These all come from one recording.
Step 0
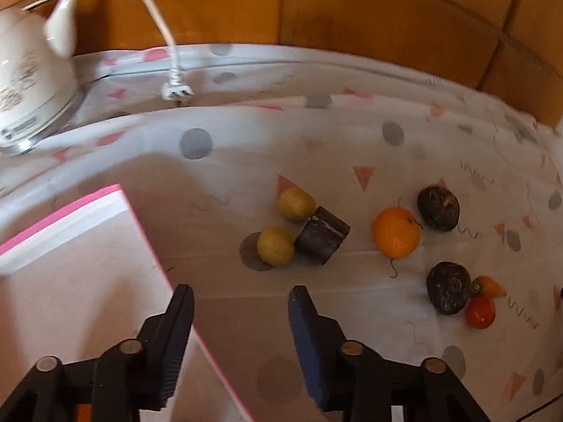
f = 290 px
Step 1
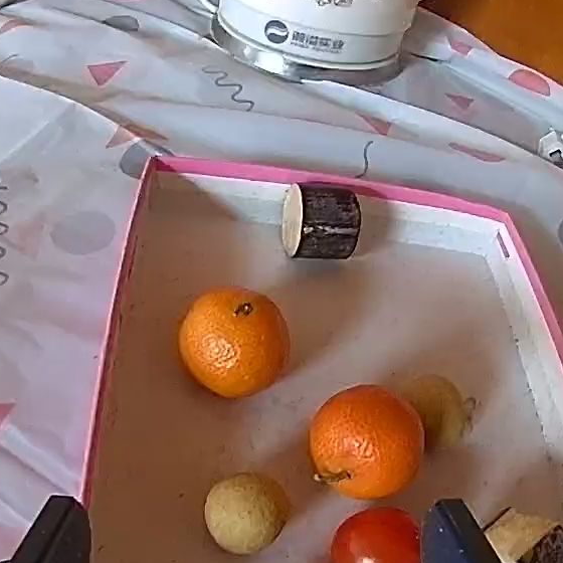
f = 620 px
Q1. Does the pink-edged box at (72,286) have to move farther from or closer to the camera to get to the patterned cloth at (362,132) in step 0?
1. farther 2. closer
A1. 1

